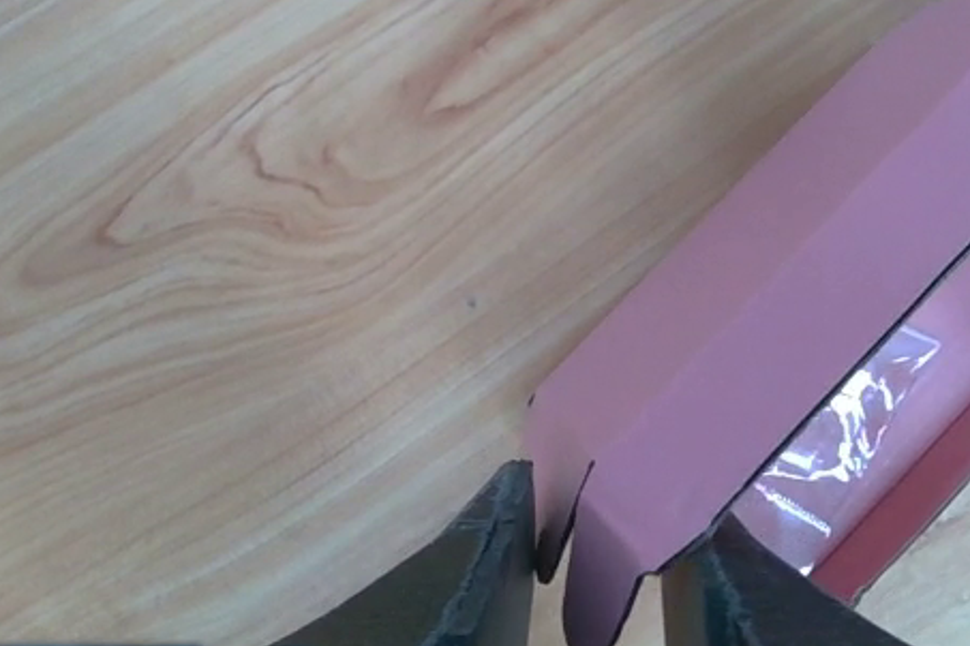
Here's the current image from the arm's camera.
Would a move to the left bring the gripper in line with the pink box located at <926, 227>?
no
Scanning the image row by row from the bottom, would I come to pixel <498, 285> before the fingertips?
no
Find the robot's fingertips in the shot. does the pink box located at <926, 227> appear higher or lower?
higher
